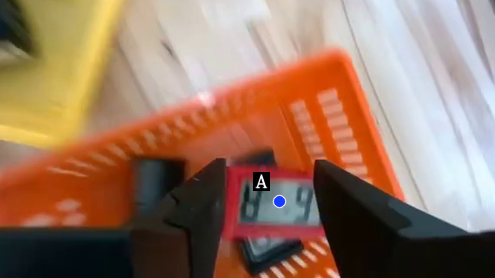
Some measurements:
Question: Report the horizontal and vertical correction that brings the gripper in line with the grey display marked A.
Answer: right by 0.8 cm, down by 3.3 cm

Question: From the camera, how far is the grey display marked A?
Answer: 14.6 cm

